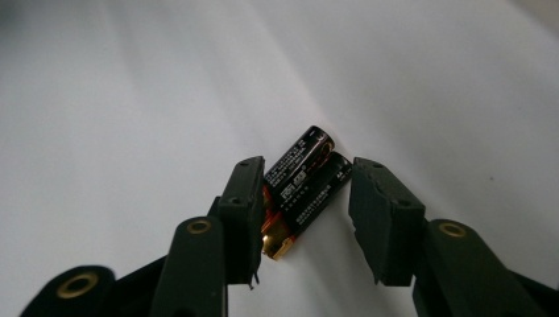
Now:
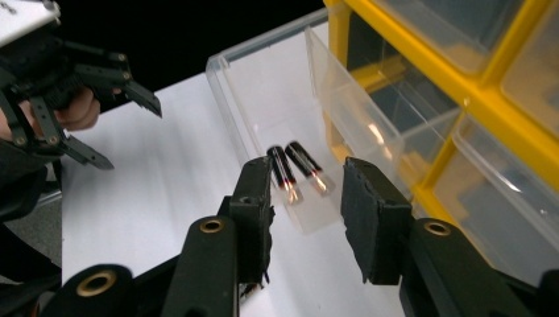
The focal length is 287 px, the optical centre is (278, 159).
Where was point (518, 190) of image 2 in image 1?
out of view
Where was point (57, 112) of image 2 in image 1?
out of view
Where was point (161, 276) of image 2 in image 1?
on the gripper
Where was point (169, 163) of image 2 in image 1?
out of view
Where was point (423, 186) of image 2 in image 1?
out of view
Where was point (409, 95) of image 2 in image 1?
out of view
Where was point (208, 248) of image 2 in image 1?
on the gripper
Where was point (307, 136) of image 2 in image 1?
out of view
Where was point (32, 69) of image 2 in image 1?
out of view
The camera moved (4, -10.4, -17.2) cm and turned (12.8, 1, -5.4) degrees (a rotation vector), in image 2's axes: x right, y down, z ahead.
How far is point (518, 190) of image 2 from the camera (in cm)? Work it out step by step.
In image 1: out of view, so can't triangulate
Depth by eye ≈ 12.3 cm
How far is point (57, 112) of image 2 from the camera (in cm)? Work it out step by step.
In image 1: out of view, so can't triangulate
Depth by eye ≈ 29.8 cm
